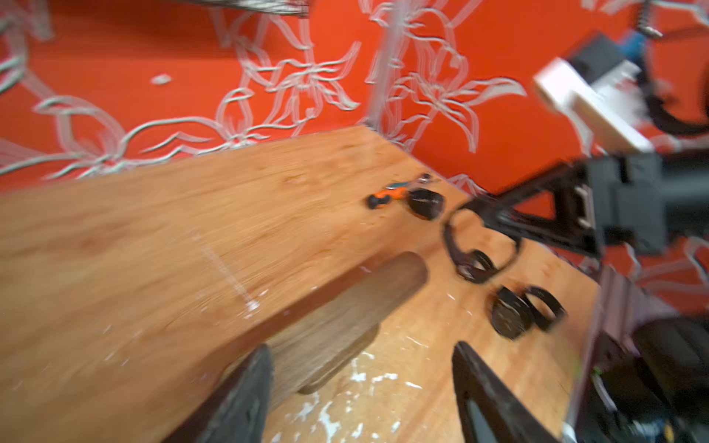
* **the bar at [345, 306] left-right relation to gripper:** Left
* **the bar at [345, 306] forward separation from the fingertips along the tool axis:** 12.8 cm
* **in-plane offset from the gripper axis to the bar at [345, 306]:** 1.4 cm to the left and 11.0 cm down
